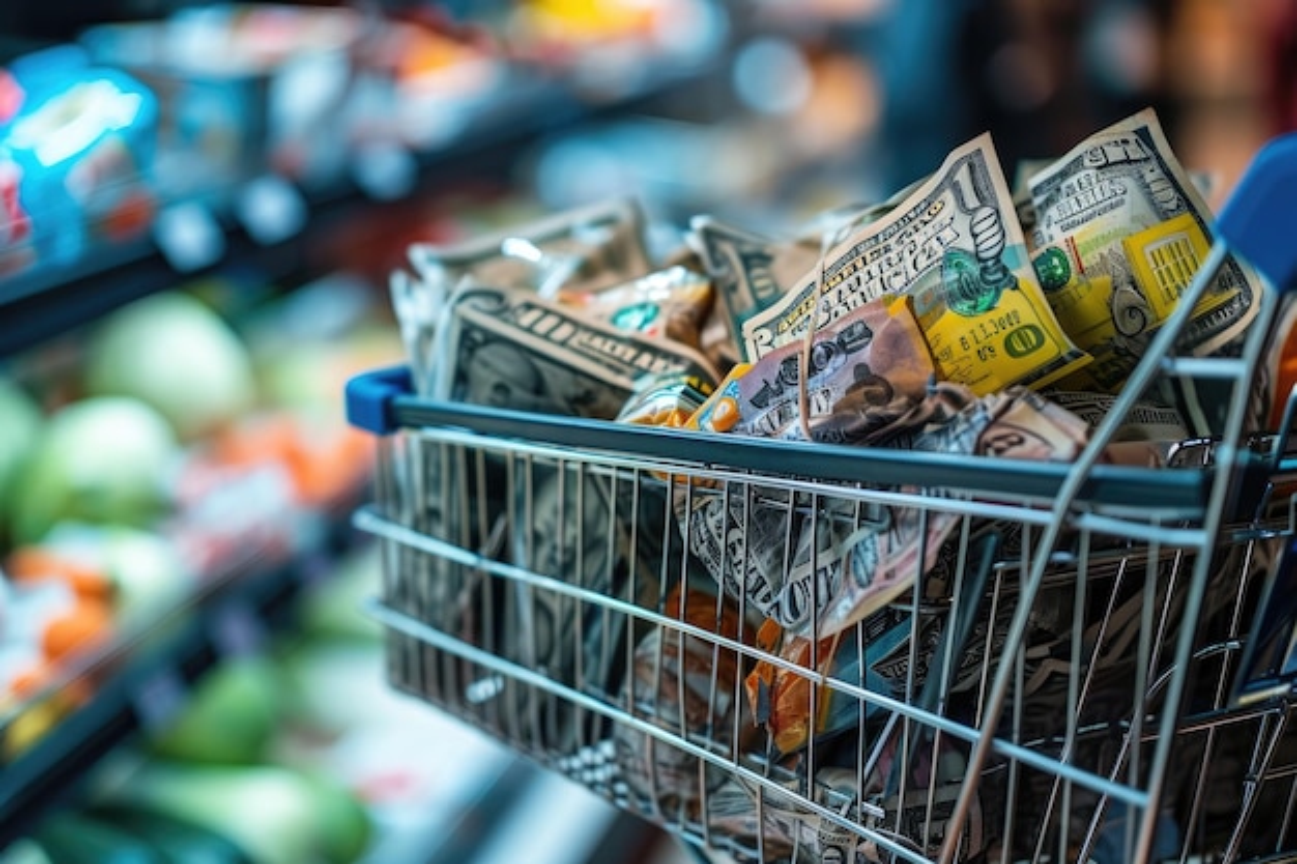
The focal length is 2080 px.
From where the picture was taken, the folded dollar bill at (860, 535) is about 78 centimeters away.
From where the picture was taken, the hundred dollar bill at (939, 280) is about 84 centimeters away.
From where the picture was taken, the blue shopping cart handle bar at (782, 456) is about 79 centimeters away.
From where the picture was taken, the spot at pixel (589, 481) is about 91 centimeters away.
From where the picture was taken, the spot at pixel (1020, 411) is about 75 centimeters away.
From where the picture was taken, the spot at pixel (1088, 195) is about 86 centimeters away.
